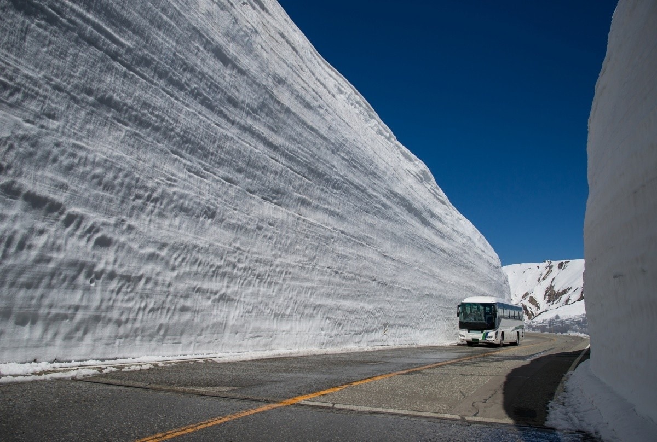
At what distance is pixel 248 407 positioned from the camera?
14.7 feet

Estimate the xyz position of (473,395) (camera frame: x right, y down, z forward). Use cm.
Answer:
(184, 222, 590)

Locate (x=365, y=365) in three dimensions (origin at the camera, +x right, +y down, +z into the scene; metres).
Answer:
(0.76, 2.96, 9.50)

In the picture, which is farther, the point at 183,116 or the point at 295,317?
the point at 295,317

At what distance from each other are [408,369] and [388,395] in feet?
10.7

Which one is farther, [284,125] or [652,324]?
[284,125]

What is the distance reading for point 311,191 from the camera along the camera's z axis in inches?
615

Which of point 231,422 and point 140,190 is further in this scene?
point 140,190

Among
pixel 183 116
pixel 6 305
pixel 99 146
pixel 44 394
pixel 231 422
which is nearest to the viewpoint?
pixel 231 422

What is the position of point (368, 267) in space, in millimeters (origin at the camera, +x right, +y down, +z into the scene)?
(1605, 1871, 18781)

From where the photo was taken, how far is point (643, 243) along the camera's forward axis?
431 cm

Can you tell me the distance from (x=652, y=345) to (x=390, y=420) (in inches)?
91.3

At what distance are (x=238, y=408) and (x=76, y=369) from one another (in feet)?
11.2

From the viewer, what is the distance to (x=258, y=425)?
3.79 meters

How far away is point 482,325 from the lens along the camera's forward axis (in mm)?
21906

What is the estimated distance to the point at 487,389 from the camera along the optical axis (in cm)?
657

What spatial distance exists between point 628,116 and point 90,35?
8633 millimetres

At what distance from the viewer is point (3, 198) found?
6500 millimetres

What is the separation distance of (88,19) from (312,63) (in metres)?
10.8

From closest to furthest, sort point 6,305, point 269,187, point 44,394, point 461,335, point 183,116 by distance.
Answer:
point 44,394, point 6,305, point 183,116, point 269,187, point 461,335

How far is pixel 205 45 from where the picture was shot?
1178 cm

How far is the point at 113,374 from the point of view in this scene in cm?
651

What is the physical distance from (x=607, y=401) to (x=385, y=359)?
6931 mm
